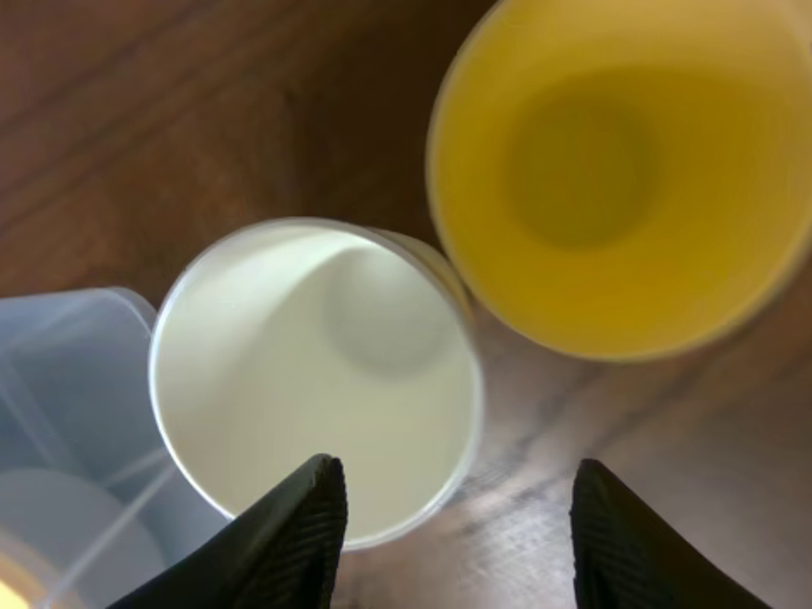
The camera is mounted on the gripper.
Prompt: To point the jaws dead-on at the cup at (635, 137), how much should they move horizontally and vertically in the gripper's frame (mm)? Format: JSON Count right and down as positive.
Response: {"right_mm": 59, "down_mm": -46}

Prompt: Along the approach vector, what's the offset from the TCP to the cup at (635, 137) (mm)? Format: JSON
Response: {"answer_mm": 113}

